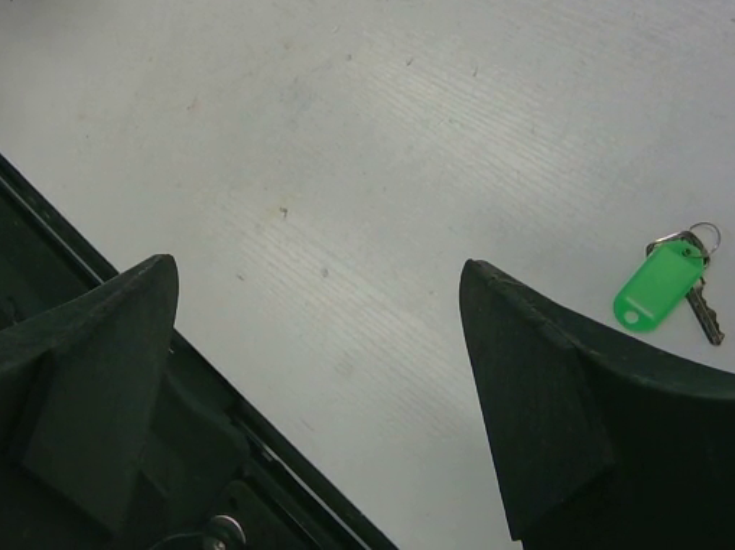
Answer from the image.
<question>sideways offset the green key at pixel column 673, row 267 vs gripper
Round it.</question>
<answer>Right: 16 cm.</answer>
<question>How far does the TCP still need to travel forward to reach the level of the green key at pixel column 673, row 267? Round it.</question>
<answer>6 cm.</answer>
